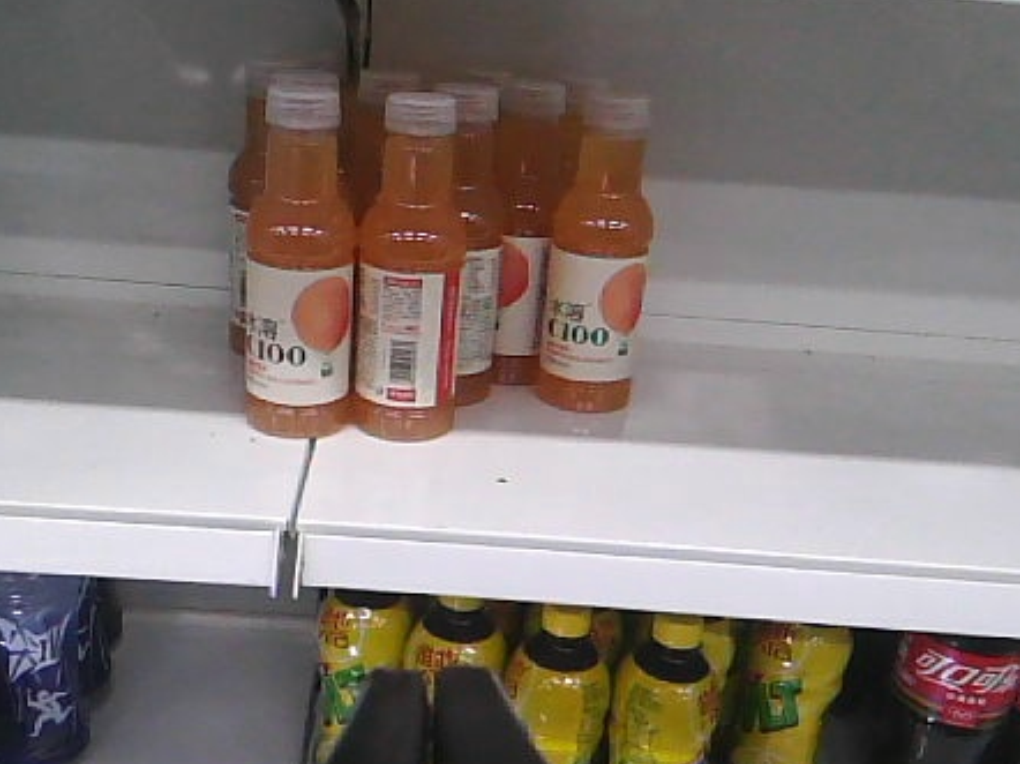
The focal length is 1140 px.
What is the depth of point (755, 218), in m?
0.864
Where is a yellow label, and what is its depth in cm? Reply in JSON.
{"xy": [656, 732], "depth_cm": 71.7}
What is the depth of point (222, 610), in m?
1.031
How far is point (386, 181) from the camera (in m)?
0.645
